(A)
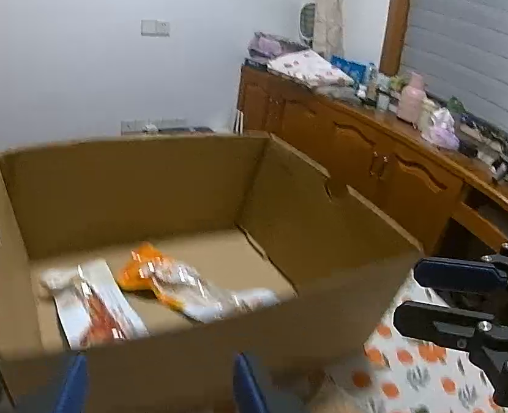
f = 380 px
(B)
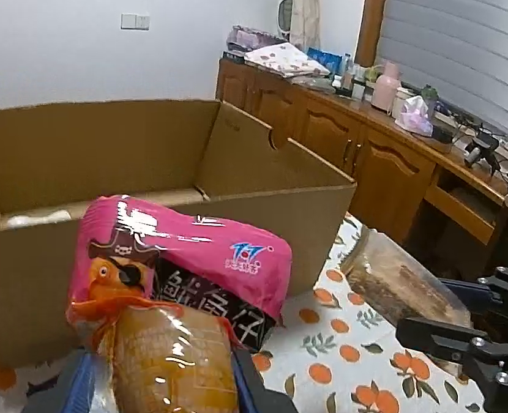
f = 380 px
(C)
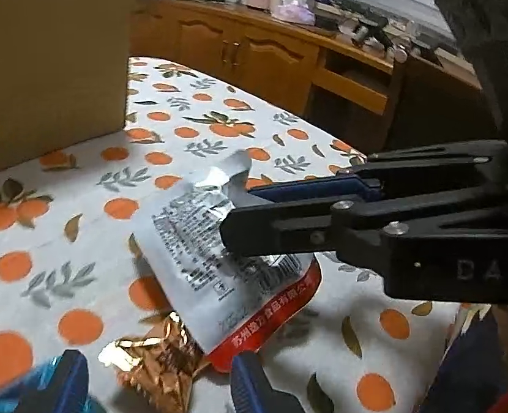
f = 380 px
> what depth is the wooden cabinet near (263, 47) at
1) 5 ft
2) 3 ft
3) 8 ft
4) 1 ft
1
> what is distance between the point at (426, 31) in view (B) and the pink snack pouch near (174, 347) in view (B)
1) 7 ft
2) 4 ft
1
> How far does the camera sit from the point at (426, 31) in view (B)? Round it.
5 ft
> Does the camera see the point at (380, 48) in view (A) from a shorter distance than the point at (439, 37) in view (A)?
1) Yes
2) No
2
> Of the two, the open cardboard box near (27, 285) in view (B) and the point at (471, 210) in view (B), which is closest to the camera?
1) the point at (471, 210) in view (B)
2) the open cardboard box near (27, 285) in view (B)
2
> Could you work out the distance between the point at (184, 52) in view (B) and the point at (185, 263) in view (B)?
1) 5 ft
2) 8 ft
2
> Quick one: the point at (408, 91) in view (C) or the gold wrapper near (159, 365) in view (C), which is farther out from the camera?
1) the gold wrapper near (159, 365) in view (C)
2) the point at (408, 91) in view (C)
2
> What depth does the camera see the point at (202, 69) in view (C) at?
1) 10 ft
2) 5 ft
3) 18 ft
2
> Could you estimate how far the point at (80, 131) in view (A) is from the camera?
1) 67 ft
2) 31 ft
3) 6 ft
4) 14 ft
3
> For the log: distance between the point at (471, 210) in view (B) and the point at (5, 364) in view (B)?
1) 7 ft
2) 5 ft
2
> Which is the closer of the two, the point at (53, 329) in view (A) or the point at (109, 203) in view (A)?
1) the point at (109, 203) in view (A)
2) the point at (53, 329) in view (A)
2
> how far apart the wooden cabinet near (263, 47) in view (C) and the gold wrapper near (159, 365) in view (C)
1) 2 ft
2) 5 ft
2
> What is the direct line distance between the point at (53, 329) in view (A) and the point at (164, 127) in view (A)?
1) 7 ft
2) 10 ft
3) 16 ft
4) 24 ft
1
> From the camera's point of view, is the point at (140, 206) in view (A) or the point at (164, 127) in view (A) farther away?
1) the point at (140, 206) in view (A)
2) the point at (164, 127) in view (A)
2
